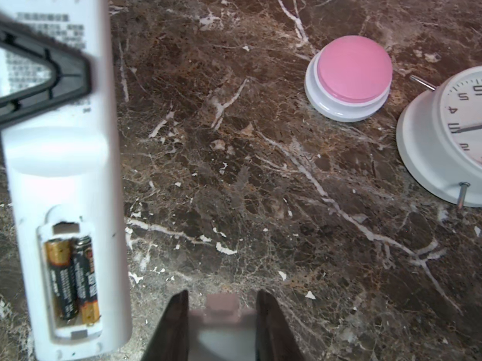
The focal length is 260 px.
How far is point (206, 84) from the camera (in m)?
0.31
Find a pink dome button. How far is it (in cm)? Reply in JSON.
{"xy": [355, 65], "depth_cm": 26.1}
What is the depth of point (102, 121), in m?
0.12
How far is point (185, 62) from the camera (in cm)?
32.2
